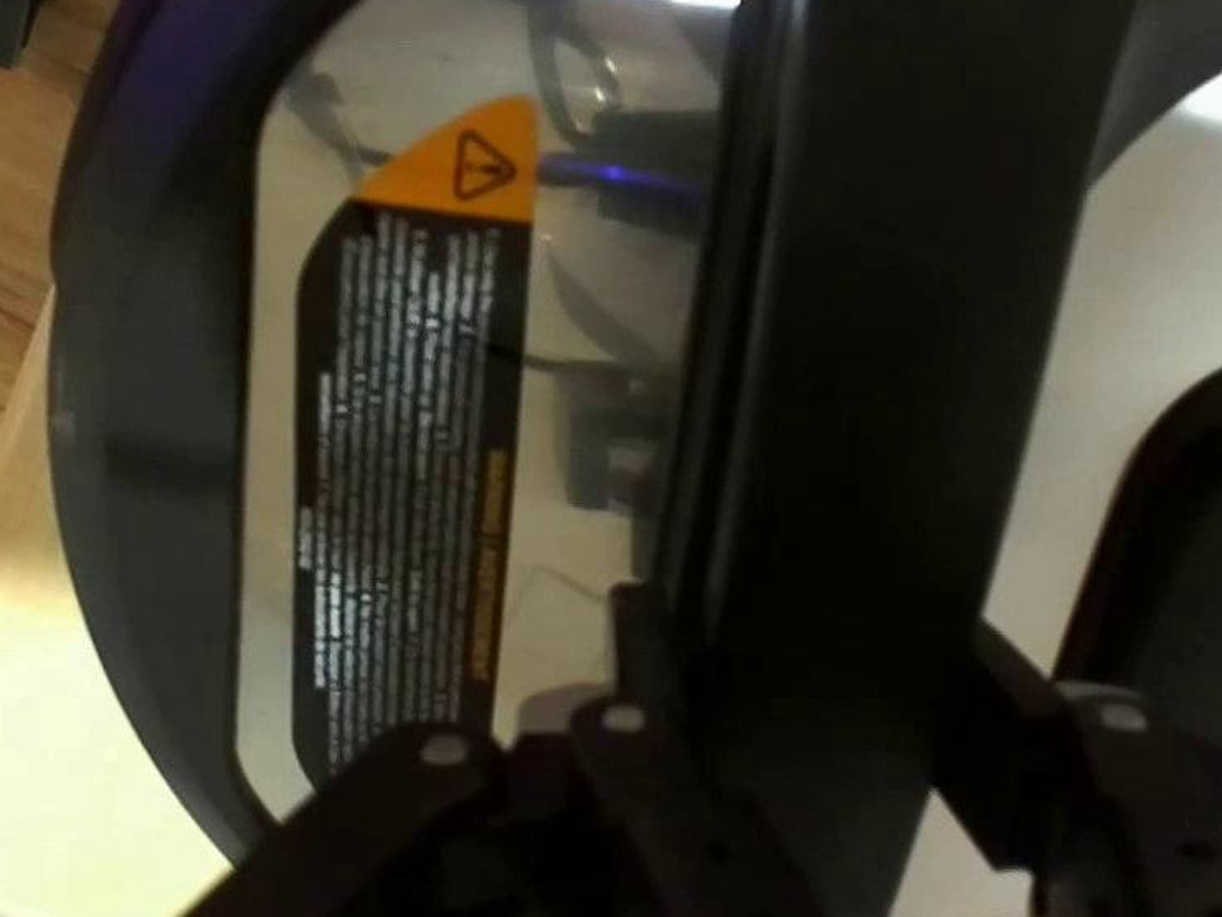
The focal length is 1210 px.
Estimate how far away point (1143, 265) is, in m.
0.170
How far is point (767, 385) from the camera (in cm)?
13.3
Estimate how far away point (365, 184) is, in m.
0.175
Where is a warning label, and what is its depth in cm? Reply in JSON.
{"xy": [412, 288], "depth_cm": 18.0}
